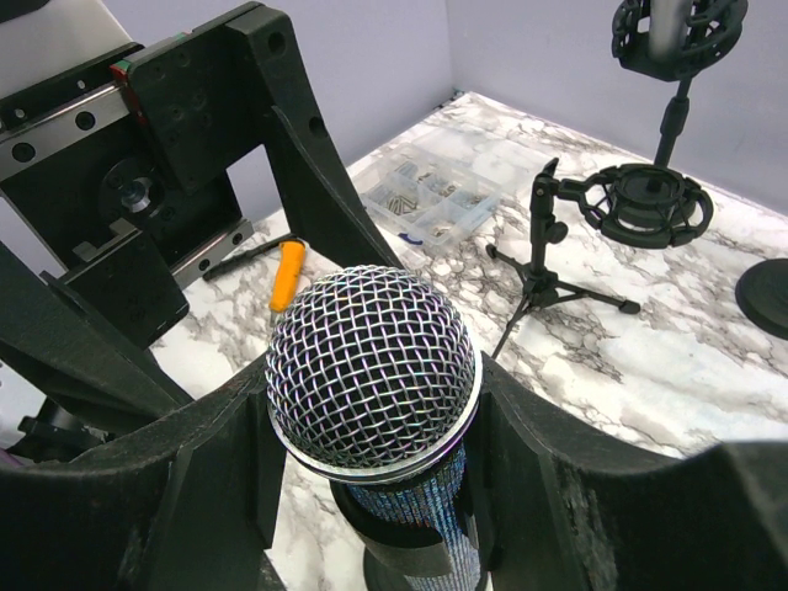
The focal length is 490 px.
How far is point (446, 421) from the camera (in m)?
0.097
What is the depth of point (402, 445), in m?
0.094
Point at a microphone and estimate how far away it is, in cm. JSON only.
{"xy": [373, 372], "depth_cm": 9.3}
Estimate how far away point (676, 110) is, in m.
0.542
